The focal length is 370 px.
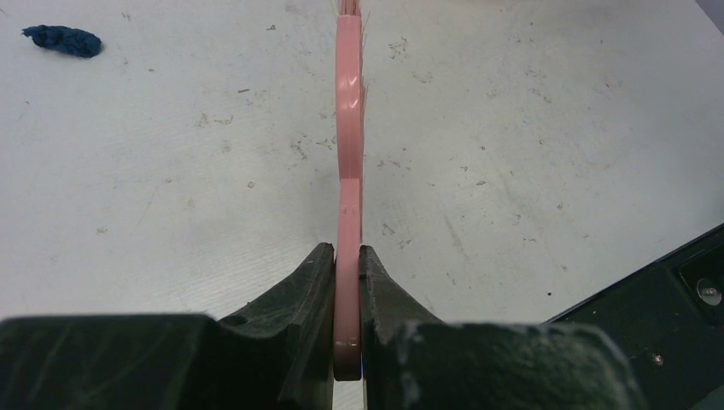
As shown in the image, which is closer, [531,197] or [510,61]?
[531,197]

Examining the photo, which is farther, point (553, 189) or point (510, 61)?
point (510, 61)

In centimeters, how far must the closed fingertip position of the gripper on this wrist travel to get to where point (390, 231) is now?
22.7

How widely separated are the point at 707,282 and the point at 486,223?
263mm

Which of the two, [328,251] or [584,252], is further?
[584,252]

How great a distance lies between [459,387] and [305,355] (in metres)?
0.05

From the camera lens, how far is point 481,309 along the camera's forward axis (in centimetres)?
36.3

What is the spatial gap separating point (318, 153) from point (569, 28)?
1.334ft

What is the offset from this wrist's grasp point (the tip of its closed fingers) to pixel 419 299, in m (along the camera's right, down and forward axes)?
(0.063, 0.070, 0.207)

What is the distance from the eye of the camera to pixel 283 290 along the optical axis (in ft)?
0.31

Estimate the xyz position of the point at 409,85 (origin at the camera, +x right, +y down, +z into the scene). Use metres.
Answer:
(0.058, -0.145, 0.434)

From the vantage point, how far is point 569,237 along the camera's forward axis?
0.41 metres

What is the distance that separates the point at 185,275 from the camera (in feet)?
1.08

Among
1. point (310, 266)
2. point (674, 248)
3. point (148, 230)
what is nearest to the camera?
point (310, 266)

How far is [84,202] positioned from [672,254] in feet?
2.04

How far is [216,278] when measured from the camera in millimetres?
333

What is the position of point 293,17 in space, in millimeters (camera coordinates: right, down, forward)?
(-79, -228, 437)

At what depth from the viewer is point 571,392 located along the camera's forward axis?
30 millimetres

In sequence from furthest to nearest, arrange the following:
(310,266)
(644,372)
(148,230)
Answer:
(644,372) → (148,230) → (310,266)

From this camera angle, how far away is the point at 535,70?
1.555 feet

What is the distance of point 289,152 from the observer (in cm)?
38.3

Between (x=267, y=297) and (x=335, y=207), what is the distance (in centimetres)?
28.4

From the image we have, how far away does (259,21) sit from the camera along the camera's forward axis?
0.43 metres

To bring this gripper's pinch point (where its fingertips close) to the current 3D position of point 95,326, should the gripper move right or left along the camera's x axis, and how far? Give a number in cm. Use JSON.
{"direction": "left", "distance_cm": 1.9}

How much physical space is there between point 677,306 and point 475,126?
0.29 metres

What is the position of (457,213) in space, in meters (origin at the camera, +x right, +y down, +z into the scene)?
(0.103, 0.005, 0.392)

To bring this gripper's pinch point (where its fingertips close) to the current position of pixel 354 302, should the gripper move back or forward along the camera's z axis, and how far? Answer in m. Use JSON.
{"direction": "back", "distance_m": 0.034}
